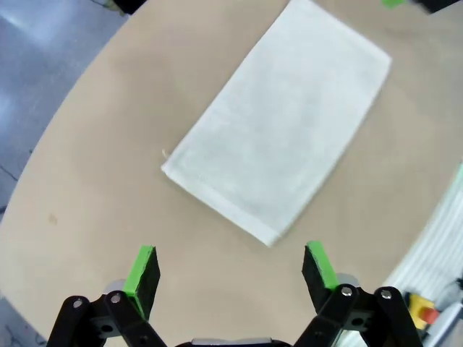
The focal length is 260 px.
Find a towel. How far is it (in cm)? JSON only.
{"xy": [264, 146], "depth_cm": 34.9}
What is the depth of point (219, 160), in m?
0.350
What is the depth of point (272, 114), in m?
0.347
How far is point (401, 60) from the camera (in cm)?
34.3
